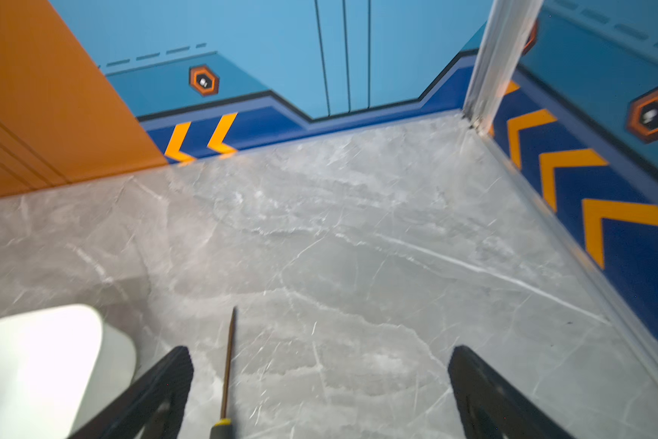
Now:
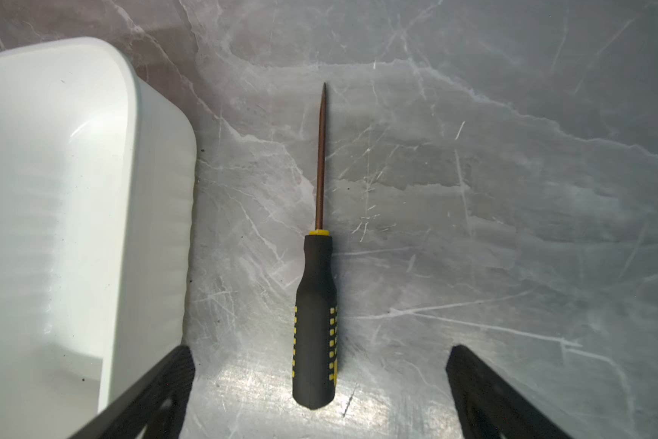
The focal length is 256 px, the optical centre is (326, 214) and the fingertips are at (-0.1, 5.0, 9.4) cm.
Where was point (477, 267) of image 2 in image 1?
[334, 427]
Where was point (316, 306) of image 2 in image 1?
out of view
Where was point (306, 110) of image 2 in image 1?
[221, 325]
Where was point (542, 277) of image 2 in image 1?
[373, 425]
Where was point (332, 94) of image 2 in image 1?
[238, 313]
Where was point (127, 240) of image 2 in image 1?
out of view
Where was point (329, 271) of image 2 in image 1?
out of view
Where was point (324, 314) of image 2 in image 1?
out of view
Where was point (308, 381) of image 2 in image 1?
out of view
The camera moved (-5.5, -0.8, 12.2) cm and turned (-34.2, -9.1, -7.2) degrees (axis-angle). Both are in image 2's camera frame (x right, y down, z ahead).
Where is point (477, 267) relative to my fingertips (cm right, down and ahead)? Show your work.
Same point in image 1: (334, 427)
Lens distortion: small
Corrected for the turn = (334, 427) rotated by (34.2, 9.1, 7.2) degrees = (357, 242)
Disparity in x = 357 - 477 = -120 px
Pixels from centre = 357 - 326 = 31 px
Depth = (focal length × move right - pixels from centre × move ahead) / disparity = (256 × (-5.5) - 31 × 12.2) / (-120) = (-1408 - 378.2) / (-120) = -1786.2 / (-120) = 14.9 cm
Right of the camera ≈ 8.9 cm
Down from the camera ≈ 2.9 cm
Offset = (right, down, depth) - fingertips = (8.9, 2.9, 14.9) - (-0.1, 5.0, 9.4) = (9.0, -2.1, 5.5) cm
Would closing now pinch that exact spot? no
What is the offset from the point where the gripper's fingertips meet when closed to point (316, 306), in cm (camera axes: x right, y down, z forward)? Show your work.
Same point in image 1: out of view, so can't triangulate
Depth by eye ≈ 14.9 cm
Right of the camera ≈ -0.6 cm
Down from the camera ≈ 5.1 cm
Offset = (right, down, depth) - fingertips = (-0.6, 5.1, 14.9) - (-0.1, 5.0, 9.4) = (-0.5, 0.1, 5.5) cm
Would closing now pinch that exact spot? no
